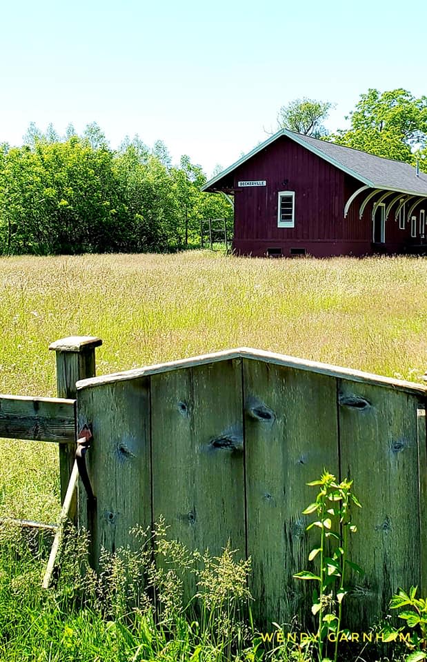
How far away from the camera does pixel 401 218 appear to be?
35344 millimetres

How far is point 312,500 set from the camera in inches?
86.0

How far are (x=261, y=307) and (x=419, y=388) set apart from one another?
889 centimetres

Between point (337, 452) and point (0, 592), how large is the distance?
4.58 feet

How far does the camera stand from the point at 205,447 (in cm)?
230

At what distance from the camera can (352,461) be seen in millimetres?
2150

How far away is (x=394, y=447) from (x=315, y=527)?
0.38 metres

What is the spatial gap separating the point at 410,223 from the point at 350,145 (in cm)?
2637

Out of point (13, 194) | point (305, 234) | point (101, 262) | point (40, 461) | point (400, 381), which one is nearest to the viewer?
point (400, 381)

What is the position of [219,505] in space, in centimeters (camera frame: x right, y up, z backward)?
(2, -61, -230)

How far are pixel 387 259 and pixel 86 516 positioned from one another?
70.2 ft

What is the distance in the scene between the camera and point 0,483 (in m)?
3.65

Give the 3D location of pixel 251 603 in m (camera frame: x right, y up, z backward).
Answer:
(0.13, -0.94, -2.28)

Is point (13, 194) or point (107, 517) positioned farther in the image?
point (13, 194)

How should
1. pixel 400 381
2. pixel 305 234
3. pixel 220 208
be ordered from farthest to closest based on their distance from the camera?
pixel 220 208
pixel 305 234
pixel 400 381

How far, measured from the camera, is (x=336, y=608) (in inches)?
86.1

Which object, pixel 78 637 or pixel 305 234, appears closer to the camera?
pixel 78 637

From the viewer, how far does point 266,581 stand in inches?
88.8

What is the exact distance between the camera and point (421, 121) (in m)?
63.7

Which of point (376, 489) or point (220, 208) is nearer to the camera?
point (376, 489)

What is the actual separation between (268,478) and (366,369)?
15.8 ft

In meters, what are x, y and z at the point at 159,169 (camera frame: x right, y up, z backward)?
(-5.09, 15.12, -61.91)

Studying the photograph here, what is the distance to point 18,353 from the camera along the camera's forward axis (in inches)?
290
